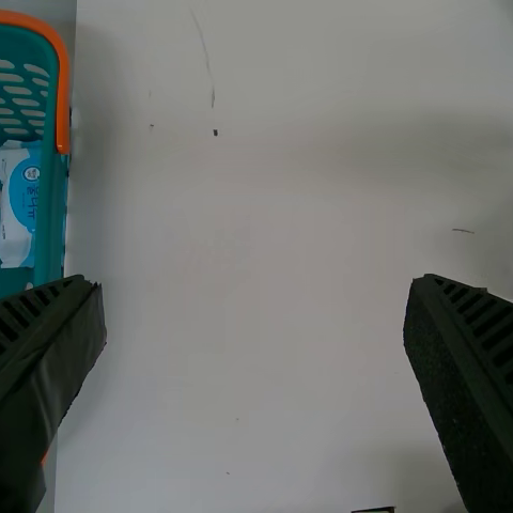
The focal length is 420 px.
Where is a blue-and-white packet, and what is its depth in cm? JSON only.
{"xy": [18, 159], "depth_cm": 45.1}
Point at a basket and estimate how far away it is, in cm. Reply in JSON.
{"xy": [3, 59], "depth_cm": 36.9}
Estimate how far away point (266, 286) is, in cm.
37.1
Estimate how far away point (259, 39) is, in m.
0.418
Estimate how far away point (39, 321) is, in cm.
8.9
